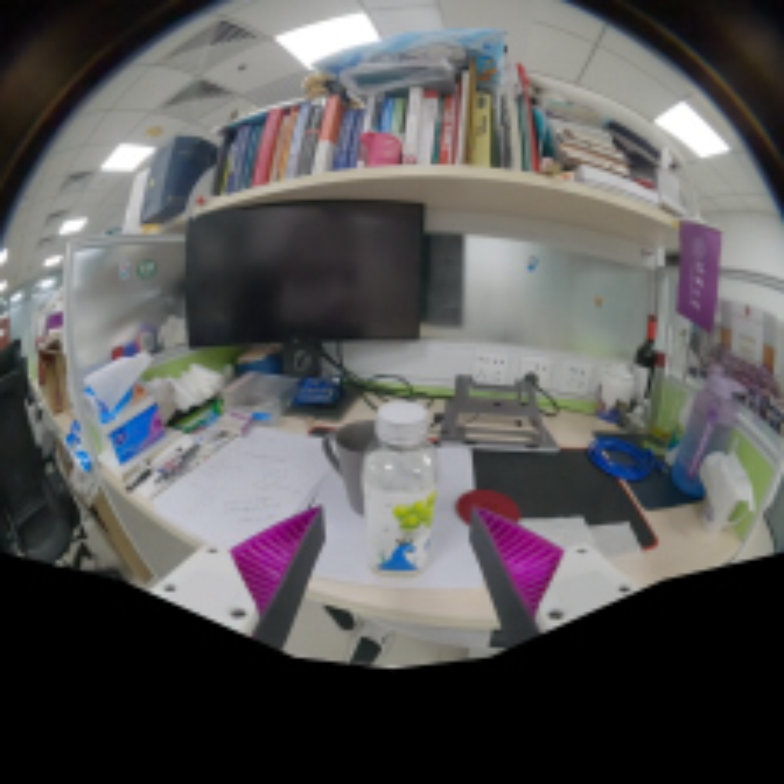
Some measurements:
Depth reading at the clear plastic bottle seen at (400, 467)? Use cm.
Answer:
About 20.8cm from the camera.
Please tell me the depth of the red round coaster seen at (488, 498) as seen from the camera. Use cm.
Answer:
I'd say 38.9cm.
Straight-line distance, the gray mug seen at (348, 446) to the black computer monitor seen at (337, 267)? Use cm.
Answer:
The distance is about 41.3cm.
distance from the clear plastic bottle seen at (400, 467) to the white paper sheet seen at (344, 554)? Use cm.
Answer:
About 16.5cm, straight-line.
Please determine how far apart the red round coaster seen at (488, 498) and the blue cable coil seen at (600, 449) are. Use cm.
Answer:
Roughly 29.6cm in a straight line.
